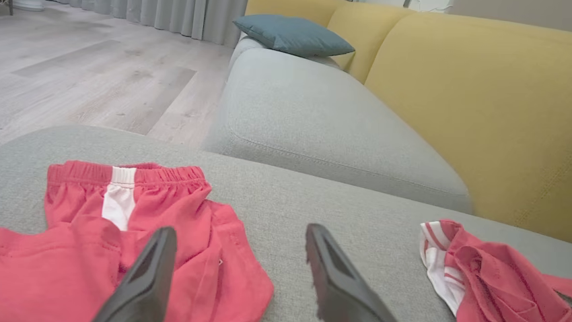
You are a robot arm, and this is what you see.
When you look at this photo, can you tell me which of the two, the surface at (17, 14) or the surface at (226, 23), is positioned farther away from the camera that took it? Answer in a sentence. Answer: Between the surface at (17, 14) and the surface at (226, 23), the greater distance from the camera belongs to the surface at (226, 23).
Say which is nearer to the lens: the surface at (367, 75) or the surface at (414, 34). Answer in a sentence. Answer: The nearer to the camera, of the surface at (367, 75) and the surface at (414, 34), is the surface at (414, 34).
Is the distance from the camera to the surface at (474, 285) smaller than the distance from the camera to the surface at (256, 72)? Return a boolean. Answer: true
Could you estimate how far the surface at (548, 31) is from the camera? Answer in a sentence. Answer: Along the camera's viewing axis, the surface at (548, 31) is 0.83 metres out.
How far would I have to move to get from the surface at (17, 14) to the surface at (256, 72) in a straight line? Answer in a sentence. Answer: The Euclidean distance from the surface at (17, 14) to the surface at (256, 72) measures 2.53 metres.
